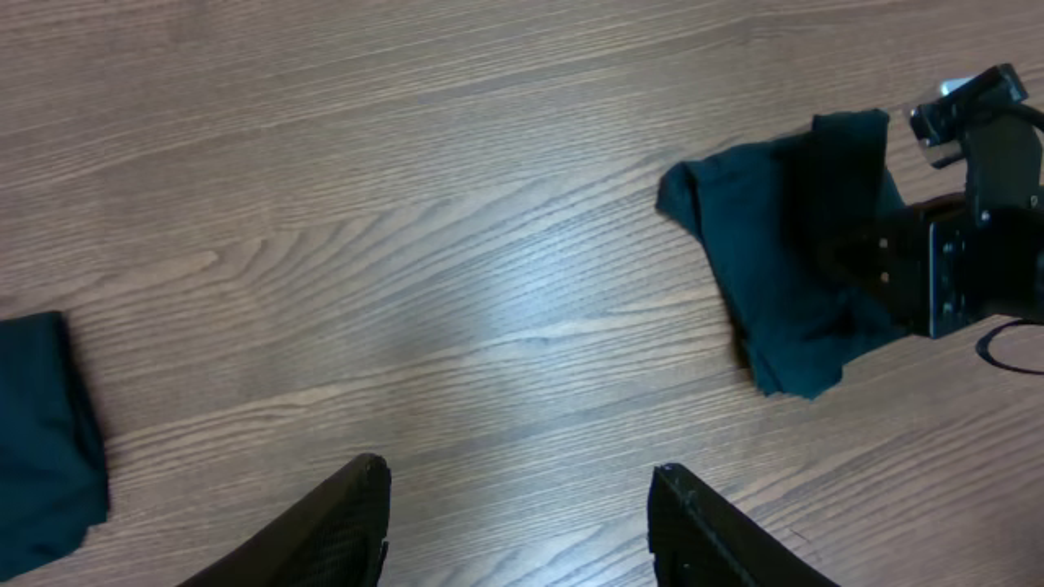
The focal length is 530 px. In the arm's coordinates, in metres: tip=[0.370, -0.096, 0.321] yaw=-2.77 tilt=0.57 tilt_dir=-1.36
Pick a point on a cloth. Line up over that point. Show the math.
Cloth: pixel (774, 196)
Going straight down, the gripper lands at: (480, 380)
Offset right in the image ≈ 0.249 m
Offset up in the image ≈ 0.157 m
Image right, in the arm's axes = (cos(yaw), sin(yaw)) = (cos(-2.77), sin(-2.77)) = (-0.932, -0.363)
Image up, in the arm's axes = (-sin(yaw), cos(yaw)) = (0.363, -0.932)
Move = offset right × image right + offset up × image up = 0.249 × (-0.932, -0.363) + 0.157 × (0.363, -0.932) = (-0.175, -0.237) m
Goal = tip + move = (0.370, -0.096) + (-0.175, -0.237) = (0.195, -0.333) m
Length of the move = √((-0.175)² + (-0.237)²) = 0.295 m
Lined up to begin with (within 0.02 m)? 0.295 ≥ 0.02, so no
